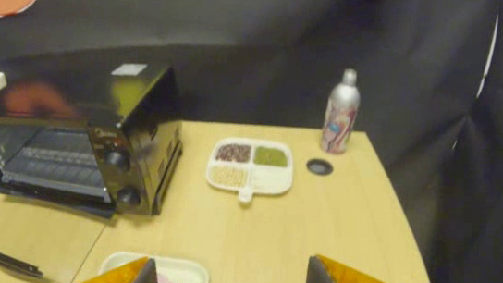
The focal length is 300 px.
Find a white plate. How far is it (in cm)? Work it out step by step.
Location: (266, 179)
Edges: (207, 167), (292, 174)
Size in the image = √((292 - 207)² + (174 - 167)²) = 85 px
Actual size ≈ 16.2 cm
Depth = focal length × actual size / size in the image = 300 × 16.2 / 85 = 57.2 cm
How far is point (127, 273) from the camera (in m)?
0.124
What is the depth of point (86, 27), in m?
0.638
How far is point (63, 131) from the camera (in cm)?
60.1
